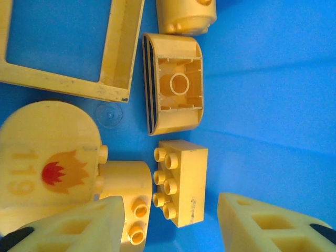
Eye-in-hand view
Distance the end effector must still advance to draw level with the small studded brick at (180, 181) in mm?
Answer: The forward offset of the small studded brick at (180, 181) from the gripper's fingertips along the tool axis is 27 mm.
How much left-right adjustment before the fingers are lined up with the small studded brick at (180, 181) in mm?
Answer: The left-right offset of the small studded brick at (180, 181) with respect to the end effector is 6 mm to the right.
